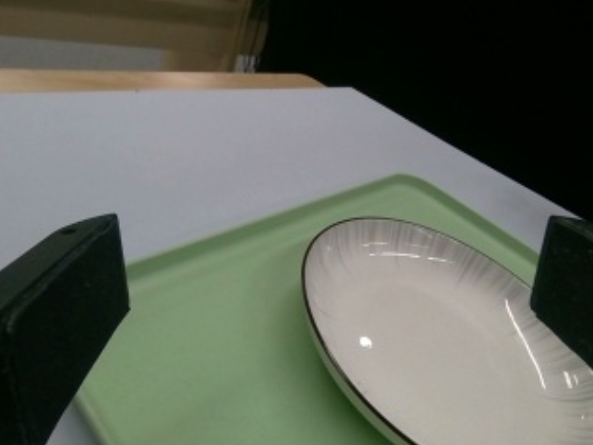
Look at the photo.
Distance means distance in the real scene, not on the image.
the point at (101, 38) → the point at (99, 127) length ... 1.39 m
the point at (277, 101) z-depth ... 0.54 m
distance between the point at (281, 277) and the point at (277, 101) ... 0.33 m
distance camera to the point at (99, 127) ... 0.34 m
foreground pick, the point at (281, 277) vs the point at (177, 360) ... The point at (177, 360)
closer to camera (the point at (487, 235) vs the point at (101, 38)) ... The point at (487, 235)
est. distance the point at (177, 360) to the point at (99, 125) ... 0.24 m
